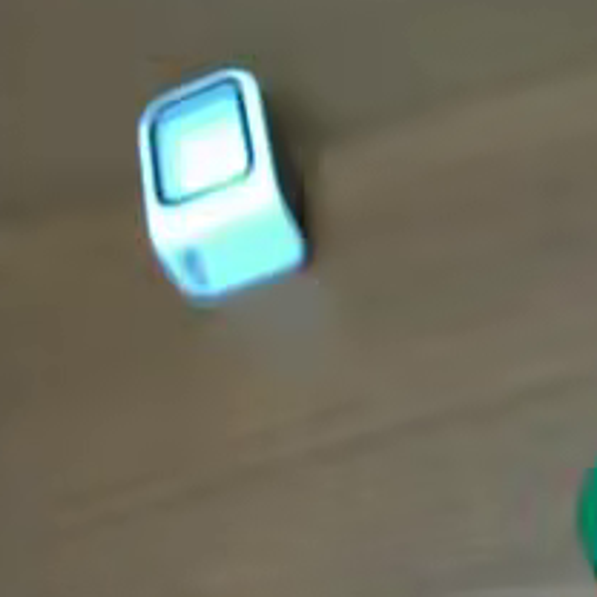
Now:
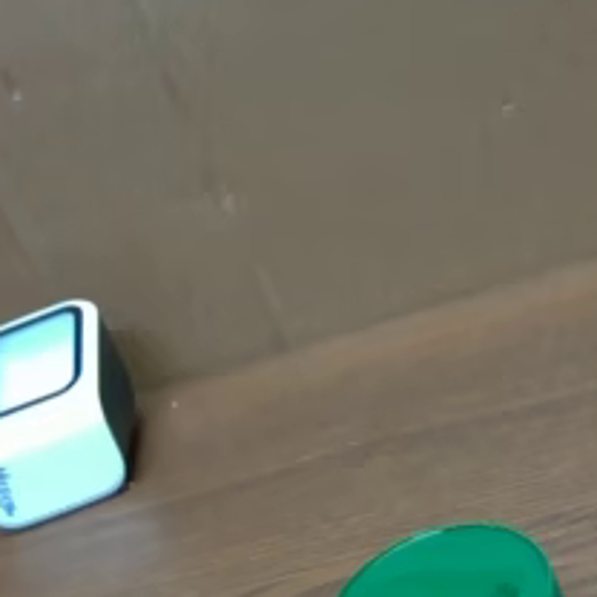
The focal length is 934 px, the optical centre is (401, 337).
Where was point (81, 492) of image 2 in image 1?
[265, 265]
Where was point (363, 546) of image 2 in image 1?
[546, 352]
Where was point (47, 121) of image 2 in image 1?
out of view
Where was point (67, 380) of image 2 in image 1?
[243, 167]
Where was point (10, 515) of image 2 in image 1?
[202, 285]
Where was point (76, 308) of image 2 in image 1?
[234, 80]
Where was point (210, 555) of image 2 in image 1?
[403, 345]
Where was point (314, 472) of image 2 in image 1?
[489, 264]
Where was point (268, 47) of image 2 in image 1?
out of view
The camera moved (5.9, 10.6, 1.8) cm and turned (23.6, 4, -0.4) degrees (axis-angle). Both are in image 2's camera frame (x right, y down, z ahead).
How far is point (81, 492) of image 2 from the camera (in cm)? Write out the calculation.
Match in image 1: (265, 265)
Lens distortion: small
With the camera's turn undone = (265, 265) rotated by (-23.6, -4, 0.4) degrees = (186, 663)
Shift in y = 663 − 492 = 171 px
Pixels from centre = 663 − 337 = 326 px
Depth = (focal length × move down − pixels from centre × move ahead) / shift = (934 × 10.6 − 326 × 1.8) / 171 = (9900.4 − 586.8) / 171 = 9313.6 / 171 = 54.5 cm
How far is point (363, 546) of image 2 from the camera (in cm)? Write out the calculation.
Match in image 1: (546, 352)
Lens distortion: small
With the camera's turn undone = (546, 352) rotated by (-23.6, -4, 0.4) degrees = (488, 762)
Shift in y = 762 − 546 = 216 px
Pixels from centre = 762 − 337 = 425 px
Depth = (focal length × move down − pixels from centre × move ahead) / shift = (934 × 10.6 − 425 × 1.8) / 216 = (9900.4 − 765) / 216 = 9135.4 / 216 = 42.3 cm
